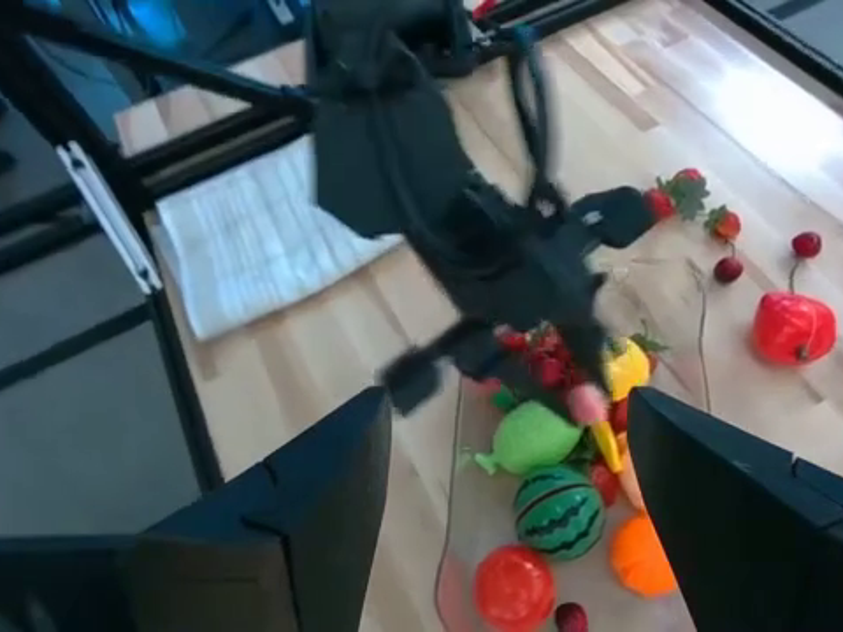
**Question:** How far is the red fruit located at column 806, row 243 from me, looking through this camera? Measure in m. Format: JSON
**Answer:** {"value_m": 0.51}

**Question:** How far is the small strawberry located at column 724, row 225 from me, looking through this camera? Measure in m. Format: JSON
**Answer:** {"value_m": 0.53}

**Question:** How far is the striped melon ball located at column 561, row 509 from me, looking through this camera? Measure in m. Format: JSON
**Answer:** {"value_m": 0.37}

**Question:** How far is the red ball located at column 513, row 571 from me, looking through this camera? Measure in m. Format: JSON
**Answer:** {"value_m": 0.37}

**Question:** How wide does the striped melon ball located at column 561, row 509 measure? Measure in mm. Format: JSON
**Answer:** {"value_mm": 59}

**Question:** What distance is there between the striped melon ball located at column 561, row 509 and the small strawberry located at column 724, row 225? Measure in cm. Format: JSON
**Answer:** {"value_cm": 32}

